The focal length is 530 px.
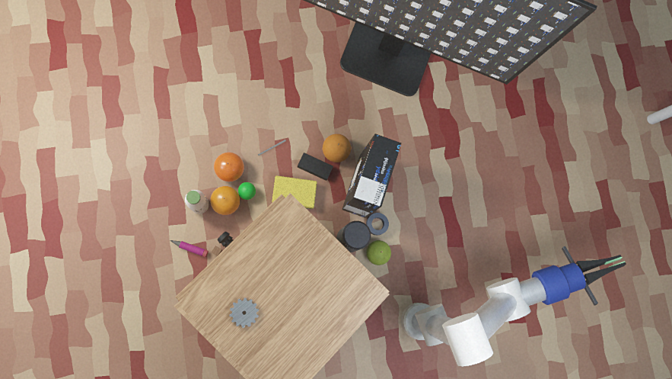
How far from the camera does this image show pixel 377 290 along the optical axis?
1041 millimetres

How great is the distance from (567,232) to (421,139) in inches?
17.97

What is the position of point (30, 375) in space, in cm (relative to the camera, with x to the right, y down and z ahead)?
(-68.0, 41.4, 118.9)

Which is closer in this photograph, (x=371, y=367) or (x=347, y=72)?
(x=371, y=367)

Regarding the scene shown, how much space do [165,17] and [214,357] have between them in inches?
33.73

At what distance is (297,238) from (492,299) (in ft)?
1.318

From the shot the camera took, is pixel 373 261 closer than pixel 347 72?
Yes

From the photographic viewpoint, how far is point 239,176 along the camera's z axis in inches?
50.60

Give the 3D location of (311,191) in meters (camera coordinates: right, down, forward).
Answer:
(-0.060, 0.006, 1.311)

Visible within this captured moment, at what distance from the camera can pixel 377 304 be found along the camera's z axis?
1.036 m

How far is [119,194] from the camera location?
1.281 meters

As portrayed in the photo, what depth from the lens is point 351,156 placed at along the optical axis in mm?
1369

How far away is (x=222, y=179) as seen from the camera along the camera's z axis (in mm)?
1279

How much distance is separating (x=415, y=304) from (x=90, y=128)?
898mm

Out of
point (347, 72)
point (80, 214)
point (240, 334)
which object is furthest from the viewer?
point (347, 72)

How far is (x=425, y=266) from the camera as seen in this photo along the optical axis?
52.85 inches

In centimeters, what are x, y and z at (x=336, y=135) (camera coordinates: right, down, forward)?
(0.0, -13.3, 131.5)

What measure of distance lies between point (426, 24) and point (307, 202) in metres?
0.498

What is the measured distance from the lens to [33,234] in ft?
4.072

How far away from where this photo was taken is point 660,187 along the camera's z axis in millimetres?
1462

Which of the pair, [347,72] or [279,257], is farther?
[347,72]

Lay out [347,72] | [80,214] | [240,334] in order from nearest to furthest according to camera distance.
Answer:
[240,334] < [80,214] < [347,72]

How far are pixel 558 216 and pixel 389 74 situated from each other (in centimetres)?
58.6
